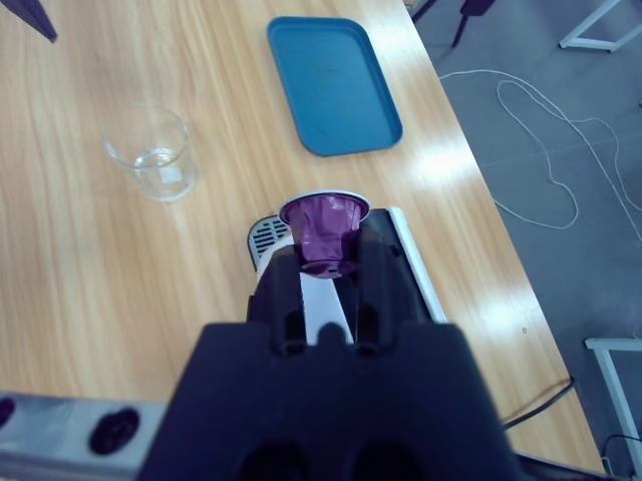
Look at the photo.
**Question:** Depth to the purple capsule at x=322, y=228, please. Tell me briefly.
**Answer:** Roughly 11.4 centimeters from the viewpoint.

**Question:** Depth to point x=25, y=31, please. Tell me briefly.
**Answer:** Roughly 34.8 centimeters from the viewpoint.

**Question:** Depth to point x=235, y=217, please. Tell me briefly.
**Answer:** Roughly 36.9 centimeters from the viewpoint.

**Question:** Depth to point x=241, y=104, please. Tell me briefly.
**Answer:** Roughly 41.0 centimeters from the viewpoint.

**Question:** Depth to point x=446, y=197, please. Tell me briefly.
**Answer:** Roughly 47.4 centimeters from the viewpoint.

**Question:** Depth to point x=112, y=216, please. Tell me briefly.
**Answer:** Roughly 33.0 centimeters from the viewpoint.

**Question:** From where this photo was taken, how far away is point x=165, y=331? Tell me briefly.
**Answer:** About 31.7 centimeters.

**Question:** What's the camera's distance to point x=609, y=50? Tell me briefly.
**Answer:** Close to 237.9 centimeters.

